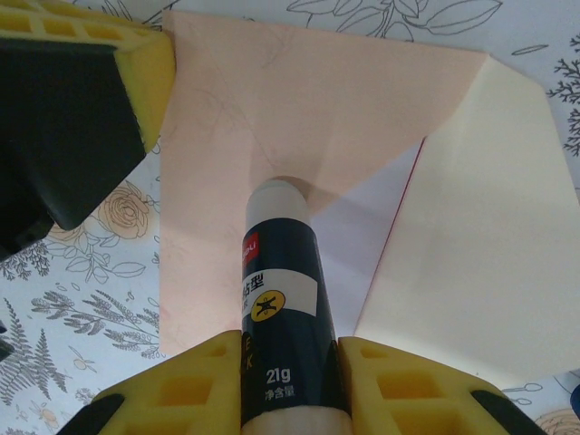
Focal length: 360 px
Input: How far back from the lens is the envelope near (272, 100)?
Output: 12.7 cm.
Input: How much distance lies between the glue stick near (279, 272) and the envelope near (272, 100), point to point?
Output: 6.5 cm.
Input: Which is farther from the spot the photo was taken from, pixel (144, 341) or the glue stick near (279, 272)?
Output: Pixel (144, 341).
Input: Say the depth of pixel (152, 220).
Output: 16.1 cm.
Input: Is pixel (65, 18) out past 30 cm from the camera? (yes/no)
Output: No.
